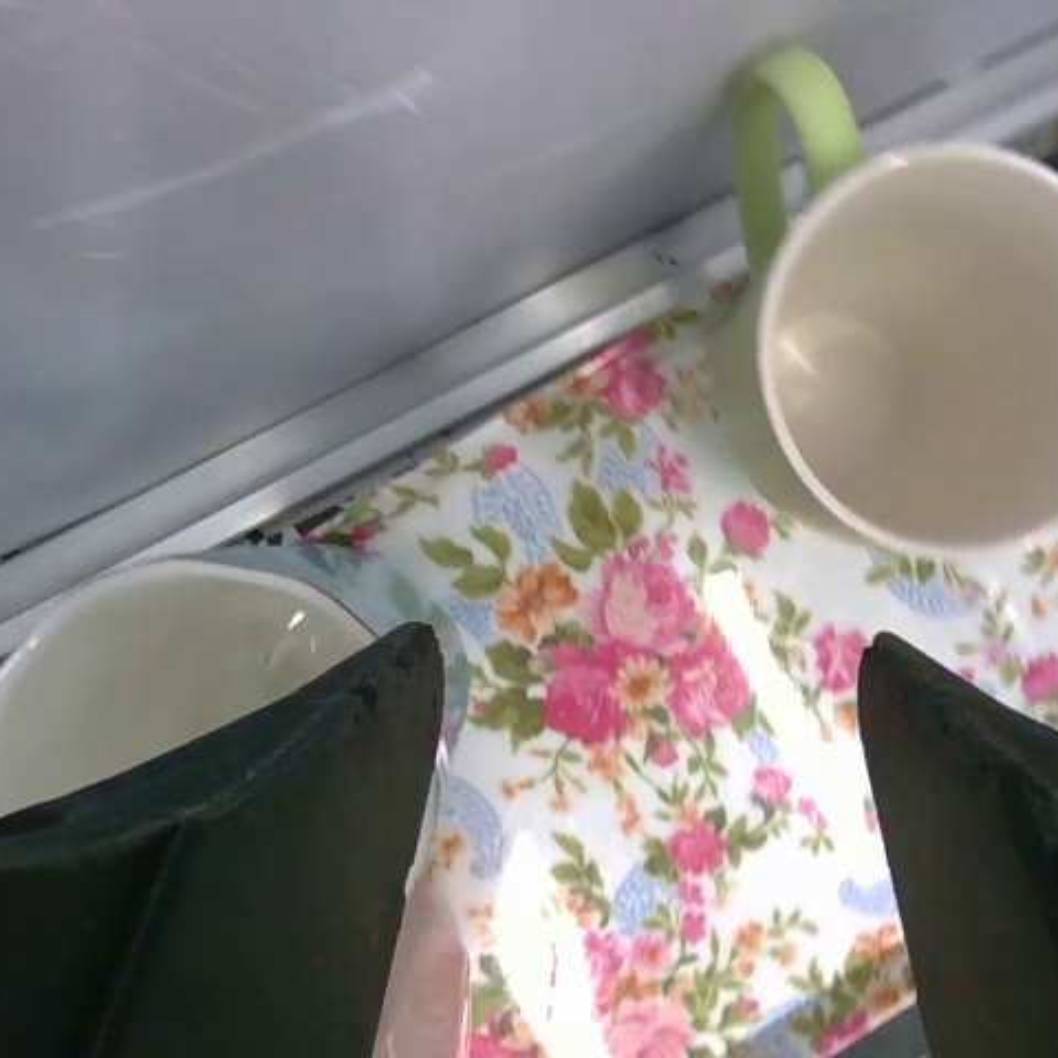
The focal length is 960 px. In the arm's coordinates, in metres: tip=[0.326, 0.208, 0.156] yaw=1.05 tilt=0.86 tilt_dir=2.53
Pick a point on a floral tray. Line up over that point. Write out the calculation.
Floral tray: pixel (662, 860)
Spot straight below the gripper: (605, 586)
Gap right in the image: about 0.017 m
Gap up in the image: about -0.084 m
Image right, in the arm's axes = (cos(yaw), sin(yaw)) = (cos(1.05), sin(1.05)) = (0.498, 0.867)
Image up, in the arm's axes = (-sin(yaw), cos(yaw)) = (-0.867, 0.498)
Move = gap right * image right + gap up * image up = 0.017 * (0.498, 0.867) + (-0.084) * (-0.867, 0.498) = (0.081, -0.027) m
Goal = tip + move = (0.326, 0.208) + (0.081, -0.027) = (0.407, 0.181) m
Length of the move = sqrt(0.081^2 + (-0.027)^2) = 0.085 m
Lined up before moving (within 0.02 m)? 0.085 >= 0.02, so no
